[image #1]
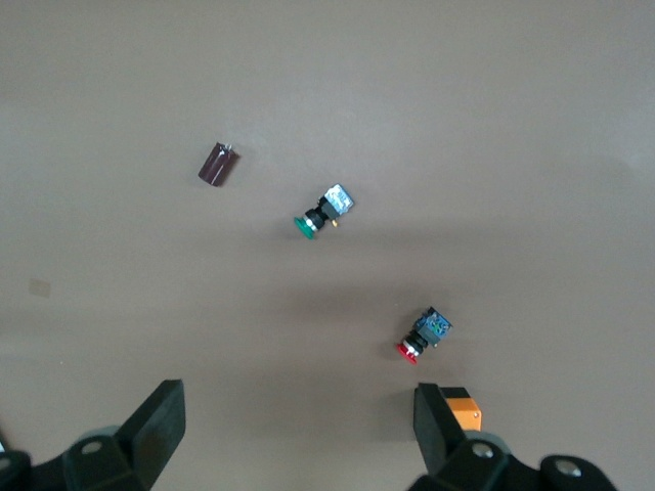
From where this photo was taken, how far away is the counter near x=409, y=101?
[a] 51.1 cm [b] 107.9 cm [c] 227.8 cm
a
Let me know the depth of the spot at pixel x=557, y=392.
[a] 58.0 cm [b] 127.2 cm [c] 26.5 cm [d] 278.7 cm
a
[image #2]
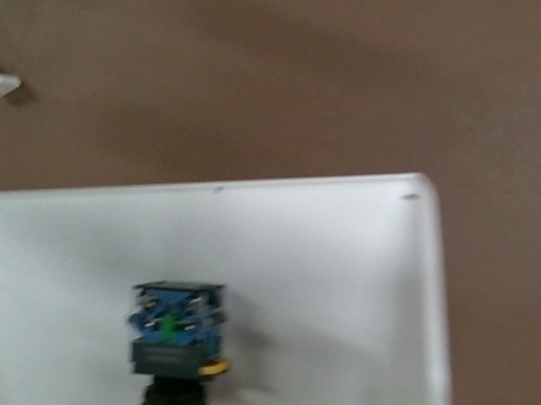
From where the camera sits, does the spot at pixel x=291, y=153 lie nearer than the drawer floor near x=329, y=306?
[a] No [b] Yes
a
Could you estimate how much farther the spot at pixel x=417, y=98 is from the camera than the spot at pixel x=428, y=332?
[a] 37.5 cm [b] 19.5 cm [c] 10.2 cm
b
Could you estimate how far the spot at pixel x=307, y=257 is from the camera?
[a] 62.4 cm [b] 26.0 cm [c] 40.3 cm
b
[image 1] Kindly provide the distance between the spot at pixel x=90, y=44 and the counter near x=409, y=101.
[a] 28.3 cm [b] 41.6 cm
b
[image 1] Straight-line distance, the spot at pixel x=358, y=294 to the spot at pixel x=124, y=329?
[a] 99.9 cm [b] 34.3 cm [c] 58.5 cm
b
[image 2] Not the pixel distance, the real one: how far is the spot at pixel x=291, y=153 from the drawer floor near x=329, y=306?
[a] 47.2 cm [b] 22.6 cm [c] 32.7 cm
b
